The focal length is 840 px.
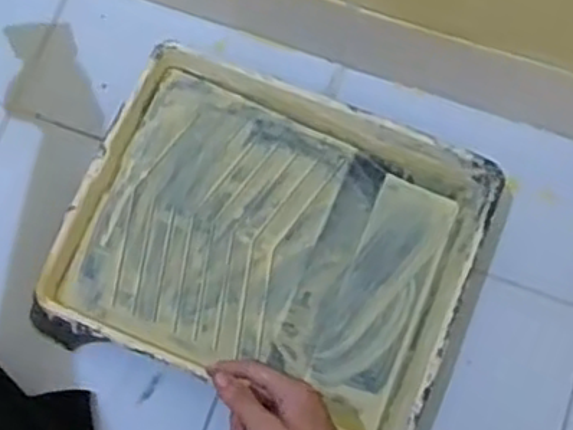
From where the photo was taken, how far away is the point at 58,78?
84.9 cm

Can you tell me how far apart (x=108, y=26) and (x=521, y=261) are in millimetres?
470

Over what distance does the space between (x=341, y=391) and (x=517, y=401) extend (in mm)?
156

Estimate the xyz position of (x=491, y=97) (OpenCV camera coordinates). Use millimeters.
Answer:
(196, -113, 856)

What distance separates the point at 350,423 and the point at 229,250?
0.189 meters

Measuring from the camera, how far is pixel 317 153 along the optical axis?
2.655 feet

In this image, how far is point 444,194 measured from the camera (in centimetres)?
82.5

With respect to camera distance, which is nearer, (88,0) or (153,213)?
(153,213)

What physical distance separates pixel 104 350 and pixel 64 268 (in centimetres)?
8.5

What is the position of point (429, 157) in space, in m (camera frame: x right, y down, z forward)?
(0.126, -0.051, 0.781)

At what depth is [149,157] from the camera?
30.70 inches

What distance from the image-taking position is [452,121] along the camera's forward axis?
34.26 inches

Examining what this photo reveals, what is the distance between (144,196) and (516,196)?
1.168 feet

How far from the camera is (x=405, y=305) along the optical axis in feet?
2.593

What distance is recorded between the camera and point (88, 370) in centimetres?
74.4

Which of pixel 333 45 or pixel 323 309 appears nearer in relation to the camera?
pixel 323 309

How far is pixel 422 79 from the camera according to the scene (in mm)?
864

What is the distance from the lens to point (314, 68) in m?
0.881

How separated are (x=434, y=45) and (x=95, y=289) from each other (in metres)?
0.402

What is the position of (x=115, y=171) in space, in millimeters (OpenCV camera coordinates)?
(-157, -40, 768)

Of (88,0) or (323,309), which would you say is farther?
(88,0)
